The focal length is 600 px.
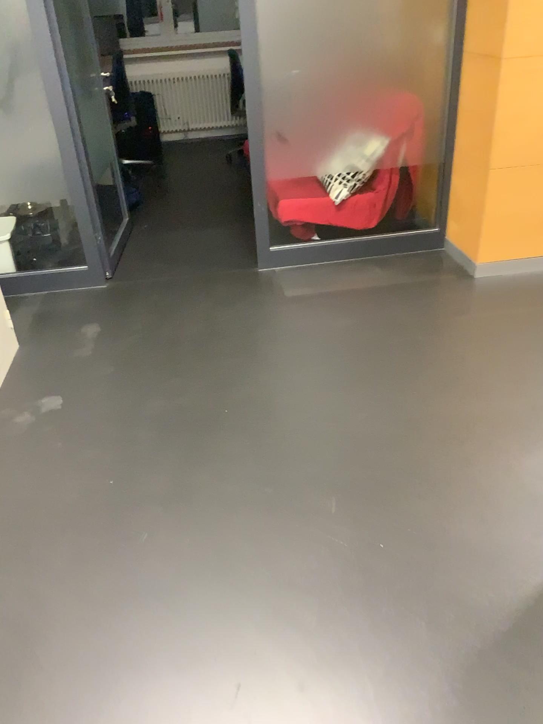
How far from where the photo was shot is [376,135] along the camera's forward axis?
3.32 meters

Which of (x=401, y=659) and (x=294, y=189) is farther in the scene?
(x=294, y=189)

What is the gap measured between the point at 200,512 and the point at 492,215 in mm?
2219

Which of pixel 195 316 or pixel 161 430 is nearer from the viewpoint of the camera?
pixel 161 430

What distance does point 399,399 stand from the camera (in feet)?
7.73

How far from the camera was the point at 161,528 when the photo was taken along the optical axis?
72.9 inches

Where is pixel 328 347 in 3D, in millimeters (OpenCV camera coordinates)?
(263, -28, 2727)

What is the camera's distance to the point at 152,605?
63.7 inches

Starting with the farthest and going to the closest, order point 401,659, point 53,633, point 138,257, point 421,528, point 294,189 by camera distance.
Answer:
point 138,257
point 294,189
point 421,528
point 53,633
point 401,659

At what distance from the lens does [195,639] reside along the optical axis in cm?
153

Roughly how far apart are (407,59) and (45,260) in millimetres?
2332

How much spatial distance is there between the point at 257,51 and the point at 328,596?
2567 mm

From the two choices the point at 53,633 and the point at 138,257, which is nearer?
the point at 53,633

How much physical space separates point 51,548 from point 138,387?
868mm

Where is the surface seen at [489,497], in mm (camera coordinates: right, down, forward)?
(685, 449, 1877)

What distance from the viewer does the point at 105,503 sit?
1961mm

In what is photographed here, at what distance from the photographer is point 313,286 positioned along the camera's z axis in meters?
3.31

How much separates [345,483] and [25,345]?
1.79 metres

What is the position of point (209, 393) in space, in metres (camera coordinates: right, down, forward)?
(-0.25, 0.16, 2.48)

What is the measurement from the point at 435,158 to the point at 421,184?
0.62ft

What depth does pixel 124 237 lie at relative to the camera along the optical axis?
413cm

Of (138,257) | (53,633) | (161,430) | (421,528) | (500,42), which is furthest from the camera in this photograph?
(138,257)

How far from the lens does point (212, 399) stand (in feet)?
8.02
